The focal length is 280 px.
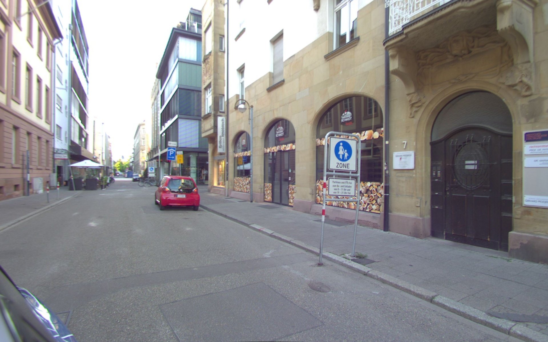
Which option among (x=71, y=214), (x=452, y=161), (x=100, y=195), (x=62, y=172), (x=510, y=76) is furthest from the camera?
(x=62, y=172)

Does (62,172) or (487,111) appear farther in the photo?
(62,172)

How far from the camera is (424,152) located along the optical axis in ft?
20.5

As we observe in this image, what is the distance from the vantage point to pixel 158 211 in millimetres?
11550

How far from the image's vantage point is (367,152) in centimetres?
512

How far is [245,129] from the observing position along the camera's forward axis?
15099 millimetres

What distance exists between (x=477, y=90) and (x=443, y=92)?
22.0 inches

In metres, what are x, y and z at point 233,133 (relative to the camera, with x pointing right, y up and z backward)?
(-2.15, 2.06, -16.70)

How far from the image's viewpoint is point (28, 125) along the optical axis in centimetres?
1897

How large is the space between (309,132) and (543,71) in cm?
620

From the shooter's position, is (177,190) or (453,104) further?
(177,190)

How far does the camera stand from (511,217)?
5022mm

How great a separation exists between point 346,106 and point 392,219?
4.54 metres

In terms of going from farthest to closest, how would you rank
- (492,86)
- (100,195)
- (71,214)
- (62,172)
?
1. (62,172)
2. (100,195)
3. (71,214)
4. (492,86)

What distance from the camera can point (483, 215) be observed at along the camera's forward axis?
544 centimetres

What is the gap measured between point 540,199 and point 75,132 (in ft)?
145

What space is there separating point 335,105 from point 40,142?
23.5 metres

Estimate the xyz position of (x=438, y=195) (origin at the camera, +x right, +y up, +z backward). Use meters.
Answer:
(3.67, -0.53, -6.17)

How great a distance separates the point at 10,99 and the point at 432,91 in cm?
2045

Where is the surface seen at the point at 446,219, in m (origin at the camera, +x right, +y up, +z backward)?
(3.75, -1.01, -6.05)

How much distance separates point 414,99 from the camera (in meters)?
6.28

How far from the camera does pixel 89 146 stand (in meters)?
52.9

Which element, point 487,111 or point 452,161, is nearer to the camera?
point 452,161
